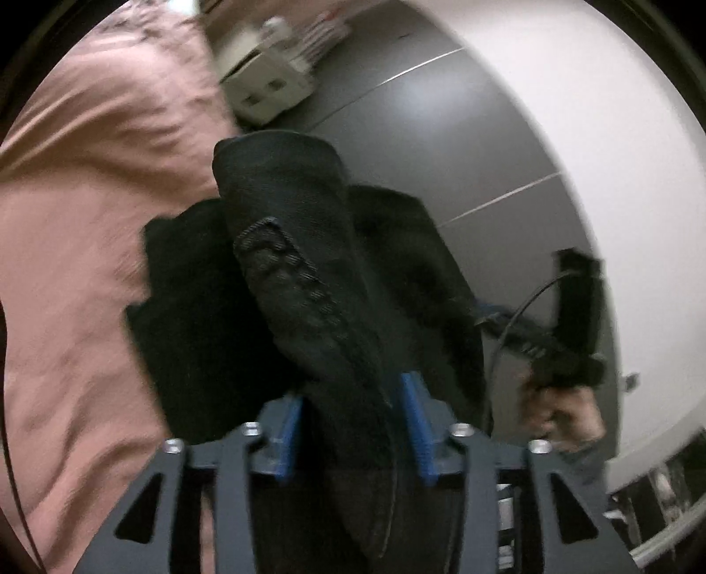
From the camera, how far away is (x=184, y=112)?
200 millimetres

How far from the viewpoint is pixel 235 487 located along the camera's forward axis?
0.051 metres

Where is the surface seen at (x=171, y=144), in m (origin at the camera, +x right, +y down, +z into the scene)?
(-0.182, -0.159, 0.186)

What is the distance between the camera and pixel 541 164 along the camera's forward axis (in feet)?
2.403

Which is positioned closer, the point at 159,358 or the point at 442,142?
the point at 159,358

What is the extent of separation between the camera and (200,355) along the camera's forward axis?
12.9 cm

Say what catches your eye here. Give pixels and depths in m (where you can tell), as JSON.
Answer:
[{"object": "black pants", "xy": [287, 247], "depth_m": 0.102}, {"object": "pink bedspread", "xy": [88, 221]}]

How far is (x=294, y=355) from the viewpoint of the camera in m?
0.100

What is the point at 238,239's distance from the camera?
103mm

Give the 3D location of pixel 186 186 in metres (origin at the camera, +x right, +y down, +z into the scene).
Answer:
(-0.163, -0.113, 0.206)

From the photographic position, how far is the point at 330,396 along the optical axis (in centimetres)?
9.3

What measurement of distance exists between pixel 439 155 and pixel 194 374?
3.435 feet

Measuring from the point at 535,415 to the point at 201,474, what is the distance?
9.49 inches

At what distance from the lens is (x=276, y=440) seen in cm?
7.2

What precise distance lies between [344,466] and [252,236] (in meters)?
0.098

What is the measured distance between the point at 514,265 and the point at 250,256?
99.3 cm

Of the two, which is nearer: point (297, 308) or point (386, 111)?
point (297, 308)

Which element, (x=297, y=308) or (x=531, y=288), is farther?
(x=531, y=288)
